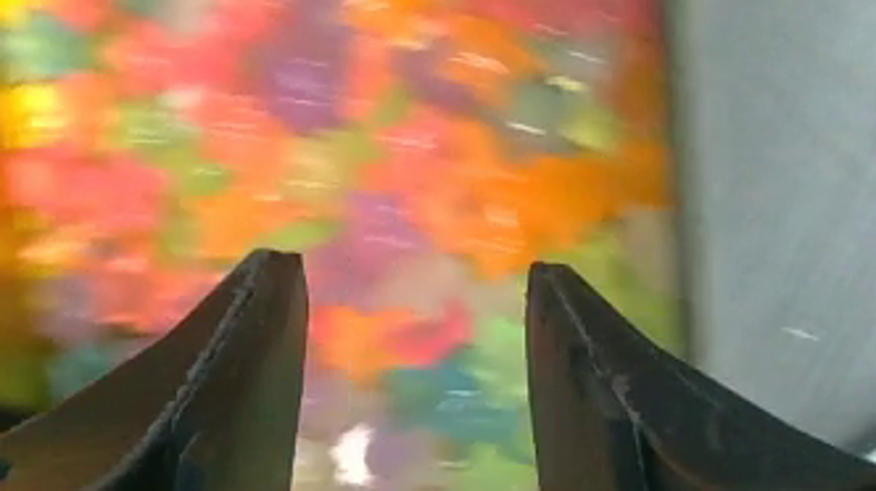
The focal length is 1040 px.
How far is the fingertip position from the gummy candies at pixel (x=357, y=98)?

9.1 cm.

